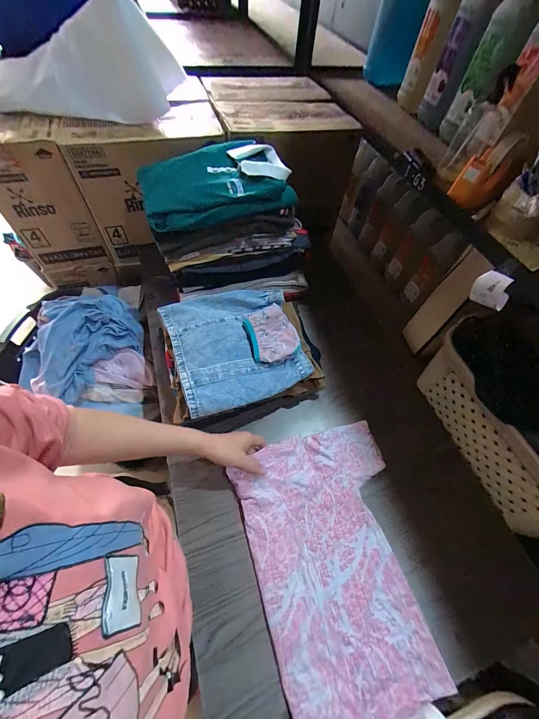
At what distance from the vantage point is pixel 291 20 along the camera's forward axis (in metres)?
1.690

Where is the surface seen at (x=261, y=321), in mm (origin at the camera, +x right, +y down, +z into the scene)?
(-17, -83, 624)

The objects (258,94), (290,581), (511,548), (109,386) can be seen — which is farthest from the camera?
(258,94)

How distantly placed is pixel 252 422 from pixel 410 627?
426 millimetres

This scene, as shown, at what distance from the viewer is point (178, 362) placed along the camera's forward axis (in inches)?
21.87

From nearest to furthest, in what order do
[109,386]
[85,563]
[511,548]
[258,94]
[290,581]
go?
[85,563] < [290,581] < [511,548] < [109,386] < [258,94]

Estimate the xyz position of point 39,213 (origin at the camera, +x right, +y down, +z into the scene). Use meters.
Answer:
(-0.612, -0.390, 0.763)

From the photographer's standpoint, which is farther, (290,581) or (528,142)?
(528,142)

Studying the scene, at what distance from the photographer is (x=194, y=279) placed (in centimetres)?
69.4

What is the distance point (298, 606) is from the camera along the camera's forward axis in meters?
0.455

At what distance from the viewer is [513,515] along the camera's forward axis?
694mm

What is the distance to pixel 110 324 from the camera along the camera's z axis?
75.9 cm

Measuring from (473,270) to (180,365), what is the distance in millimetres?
814

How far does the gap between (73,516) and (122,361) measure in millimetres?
624

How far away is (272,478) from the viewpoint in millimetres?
544

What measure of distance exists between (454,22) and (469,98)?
0.193m

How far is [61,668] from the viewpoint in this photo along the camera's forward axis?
0.174m

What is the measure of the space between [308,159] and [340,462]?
0.868 meters

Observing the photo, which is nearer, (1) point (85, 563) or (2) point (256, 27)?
(1) point (85, 563)

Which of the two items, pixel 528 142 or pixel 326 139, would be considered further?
pixel 326 139

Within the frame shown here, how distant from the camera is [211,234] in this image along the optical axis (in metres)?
0.643

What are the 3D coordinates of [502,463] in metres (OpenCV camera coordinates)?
(0.554, 0.247, 0.679)

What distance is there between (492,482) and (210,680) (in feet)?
2.433
